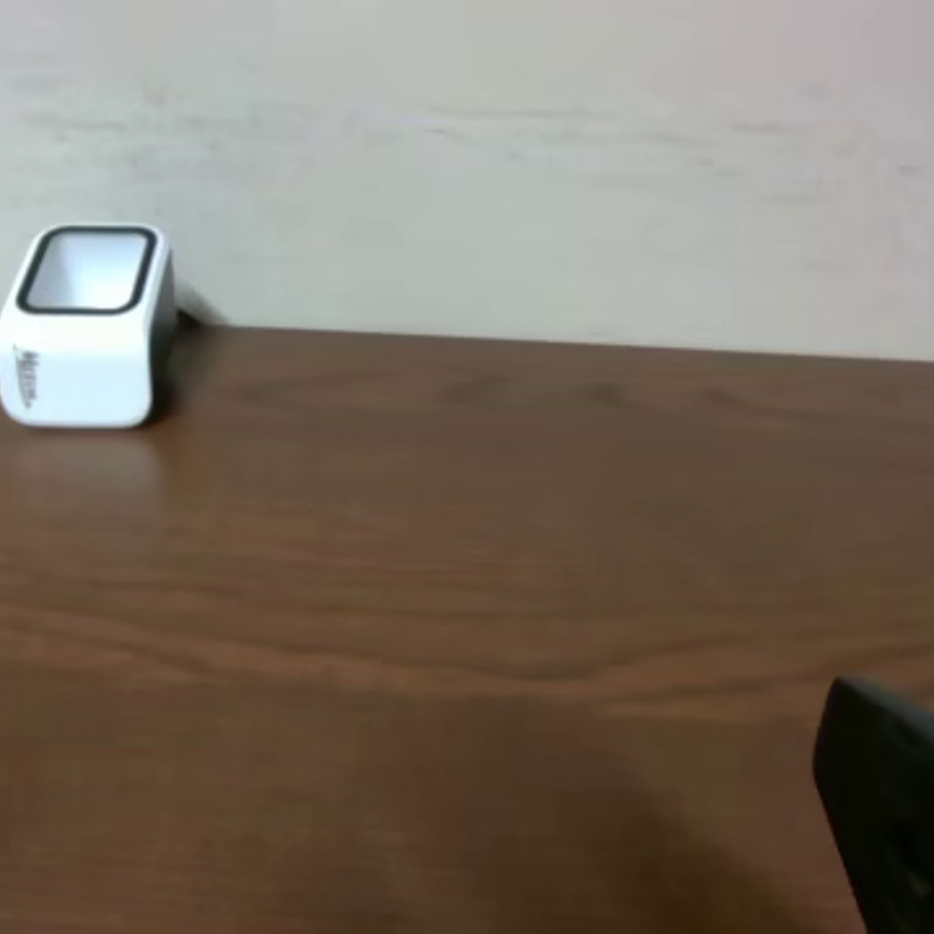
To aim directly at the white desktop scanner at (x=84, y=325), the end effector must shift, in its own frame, down.
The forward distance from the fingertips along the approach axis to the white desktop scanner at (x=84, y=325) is 15.0 inches.
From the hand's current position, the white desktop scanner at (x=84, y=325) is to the left.
